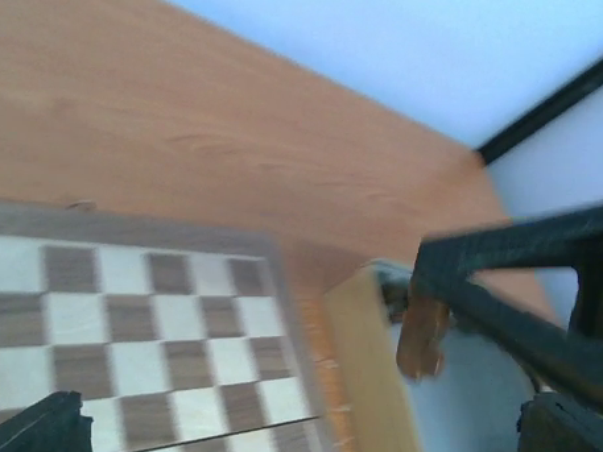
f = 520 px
I need the depth offset of point [275, 108] relative to point [162, 166], please. Use mm. Reply in plain English.
=> Something like 152 millimetres.
Compute the depth of point [238, 344] in camera coordinates. Use mm. Reply in plain English.
=> About 331 millimetres from the camera.
Out of point [343, 82] and point [269, 108], which is closer in? Reply in plain English.
=> Point [269, 108] is closer to the camera.
